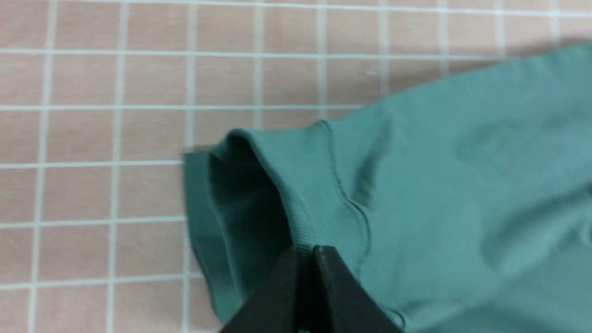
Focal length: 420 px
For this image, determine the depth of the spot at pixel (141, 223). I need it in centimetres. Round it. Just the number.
28
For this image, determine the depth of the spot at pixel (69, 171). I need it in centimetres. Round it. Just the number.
28
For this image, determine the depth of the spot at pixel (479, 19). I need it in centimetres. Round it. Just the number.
32
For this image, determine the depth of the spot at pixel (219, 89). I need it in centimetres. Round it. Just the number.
29
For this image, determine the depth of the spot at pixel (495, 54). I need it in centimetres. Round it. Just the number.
32
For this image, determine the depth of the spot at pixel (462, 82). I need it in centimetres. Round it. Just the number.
29
